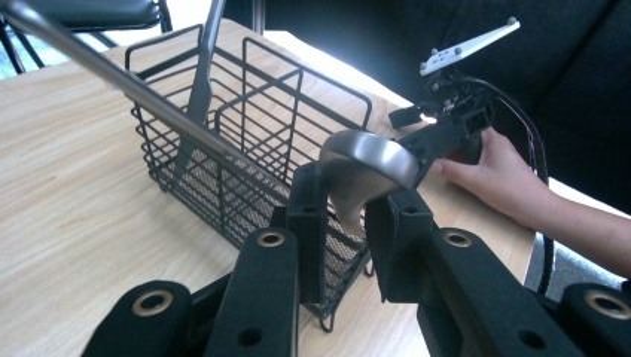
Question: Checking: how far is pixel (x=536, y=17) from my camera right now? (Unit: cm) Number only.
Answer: 92.3

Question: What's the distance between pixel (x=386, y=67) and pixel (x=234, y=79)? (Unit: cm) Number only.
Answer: 100.3

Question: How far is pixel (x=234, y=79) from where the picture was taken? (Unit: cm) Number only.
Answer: 46.6

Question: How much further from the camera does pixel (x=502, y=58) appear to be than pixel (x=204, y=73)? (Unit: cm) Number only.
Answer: 77.2

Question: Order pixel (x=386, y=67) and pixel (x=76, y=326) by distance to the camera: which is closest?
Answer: pixel (x=76, y=326)

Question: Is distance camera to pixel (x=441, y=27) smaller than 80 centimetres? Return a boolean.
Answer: False

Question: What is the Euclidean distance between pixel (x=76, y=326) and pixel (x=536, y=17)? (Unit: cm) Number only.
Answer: 120.9

